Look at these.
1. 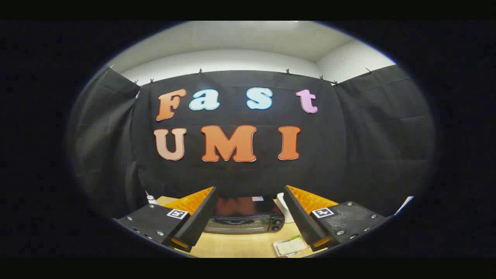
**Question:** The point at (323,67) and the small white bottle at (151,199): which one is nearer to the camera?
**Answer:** small white bottle at (151,199)

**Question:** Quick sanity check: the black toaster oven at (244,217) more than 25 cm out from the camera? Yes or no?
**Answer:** yes

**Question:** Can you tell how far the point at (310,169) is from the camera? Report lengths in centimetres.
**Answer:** 88.5

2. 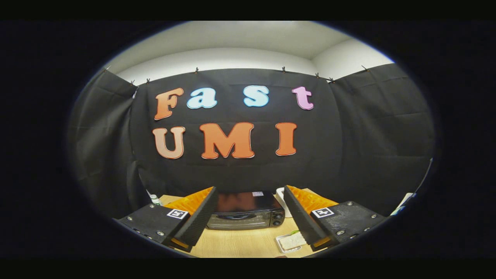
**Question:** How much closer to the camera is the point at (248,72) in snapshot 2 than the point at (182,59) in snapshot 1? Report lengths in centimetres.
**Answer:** 24.6

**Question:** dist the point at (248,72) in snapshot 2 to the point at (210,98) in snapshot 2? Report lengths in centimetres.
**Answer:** 38.8

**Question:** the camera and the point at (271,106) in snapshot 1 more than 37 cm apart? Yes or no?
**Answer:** yes

